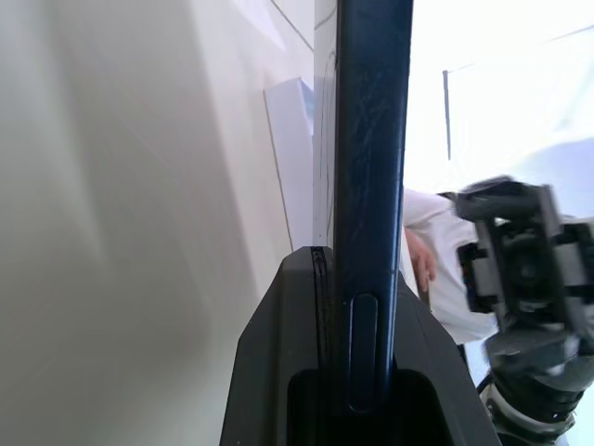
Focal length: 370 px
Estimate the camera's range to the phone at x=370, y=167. 0.054 m
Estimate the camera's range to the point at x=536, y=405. 0.247 m
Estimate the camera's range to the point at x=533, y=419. 0.252 m
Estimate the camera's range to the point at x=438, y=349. 0.064 m
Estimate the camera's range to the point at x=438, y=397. 0.055 m
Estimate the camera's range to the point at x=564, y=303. 0.160 m
